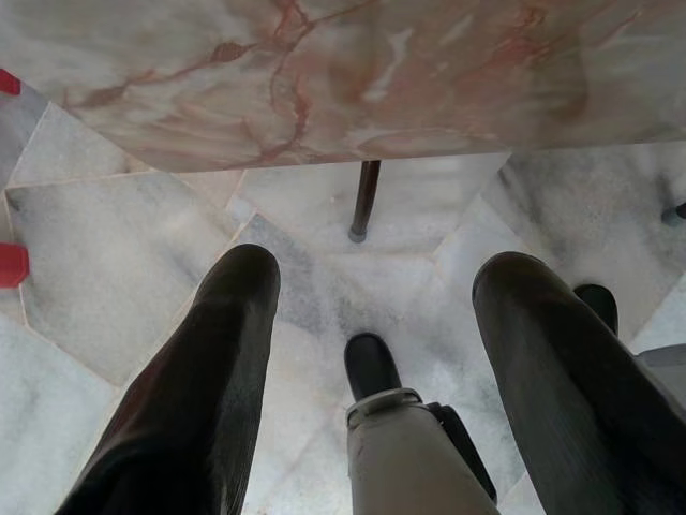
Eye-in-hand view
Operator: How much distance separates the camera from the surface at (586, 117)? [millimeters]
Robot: 305 mm
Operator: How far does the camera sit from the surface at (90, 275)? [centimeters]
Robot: 65.5 cm
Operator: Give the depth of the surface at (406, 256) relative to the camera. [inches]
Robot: 25.6 in
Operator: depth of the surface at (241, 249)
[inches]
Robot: 4.2 in
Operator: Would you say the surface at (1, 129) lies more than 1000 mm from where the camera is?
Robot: no
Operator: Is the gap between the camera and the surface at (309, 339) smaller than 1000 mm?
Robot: yes
